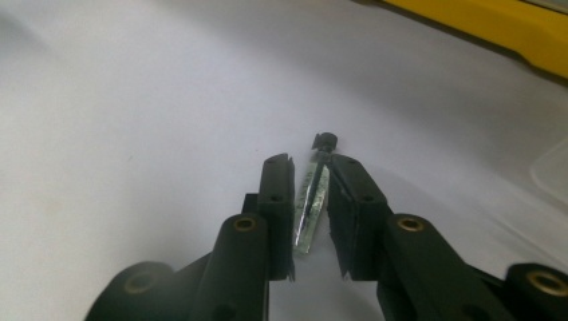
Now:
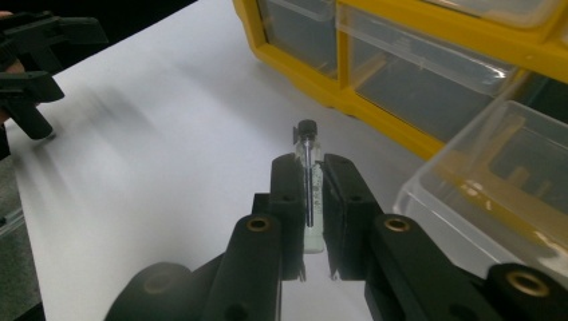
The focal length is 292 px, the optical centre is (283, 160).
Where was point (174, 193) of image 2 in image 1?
[83, 141]
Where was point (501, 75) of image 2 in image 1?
out of view
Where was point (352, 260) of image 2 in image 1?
on the gripper
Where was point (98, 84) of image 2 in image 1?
out of view
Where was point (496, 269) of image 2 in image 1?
on the gripper
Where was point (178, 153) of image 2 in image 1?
[89, 78]
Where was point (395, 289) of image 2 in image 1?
on the gripper
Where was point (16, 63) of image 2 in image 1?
out of view
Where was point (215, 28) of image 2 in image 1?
out of view
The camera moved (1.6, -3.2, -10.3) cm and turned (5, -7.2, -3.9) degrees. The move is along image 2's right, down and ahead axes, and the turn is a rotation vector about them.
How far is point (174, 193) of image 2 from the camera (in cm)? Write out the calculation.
In image 1: (83, 141)
Lens distortion: small
Corrected for the turn = (83, 141) rotated by (-5, 7.2, 3.9) degrees = (134, 156)
Parallax in x = 134 - 174 = -40 px
Pixels from centre = 134 - 283 = -149 px
Depth = (focal length × move right - pixels from centre × move ahead) / parallax = (292 × 1.6 - (-149) × (-10.3)) / (-40) = (467.2 - 1534.7) / (-40) = -1067.5 / (-40) = 26.7 cm
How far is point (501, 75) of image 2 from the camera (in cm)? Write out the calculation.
In image 1: out of view, so can't triangulate
Depth by eye ≈ 14.3 cm
